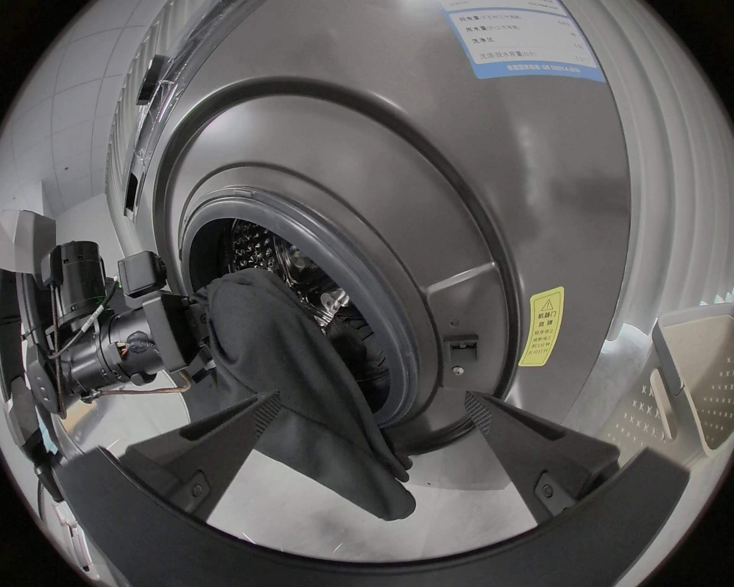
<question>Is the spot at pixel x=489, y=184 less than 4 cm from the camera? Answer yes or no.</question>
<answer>no</answer>
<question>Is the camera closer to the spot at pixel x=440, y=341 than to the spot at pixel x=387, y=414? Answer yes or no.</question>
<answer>yes</answer>
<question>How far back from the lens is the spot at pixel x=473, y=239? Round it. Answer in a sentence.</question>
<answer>The scene depth at the spot at pixel x=473, y=239 is 9 cm.</answer>
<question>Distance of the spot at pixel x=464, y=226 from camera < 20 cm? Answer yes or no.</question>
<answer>yes</answer>
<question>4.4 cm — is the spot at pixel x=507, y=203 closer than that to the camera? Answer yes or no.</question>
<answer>no</answer>
